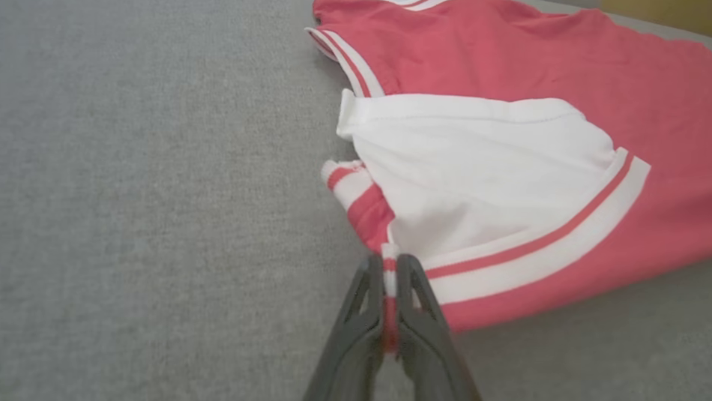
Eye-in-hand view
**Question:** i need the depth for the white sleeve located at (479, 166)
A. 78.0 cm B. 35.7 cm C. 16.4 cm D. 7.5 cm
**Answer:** C.

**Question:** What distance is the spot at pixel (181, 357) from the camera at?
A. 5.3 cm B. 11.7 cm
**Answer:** B.

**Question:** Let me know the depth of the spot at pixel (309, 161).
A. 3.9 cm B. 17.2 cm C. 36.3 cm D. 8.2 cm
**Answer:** B.

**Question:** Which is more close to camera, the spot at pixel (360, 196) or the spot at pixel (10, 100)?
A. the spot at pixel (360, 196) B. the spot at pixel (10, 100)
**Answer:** A.

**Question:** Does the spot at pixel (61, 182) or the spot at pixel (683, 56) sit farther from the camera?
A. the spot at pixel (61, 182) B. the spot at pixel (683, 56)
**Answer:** B.

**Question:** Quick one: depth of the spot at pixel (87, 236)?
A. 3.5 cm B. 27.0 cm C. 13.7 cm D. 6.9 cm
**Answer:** C.

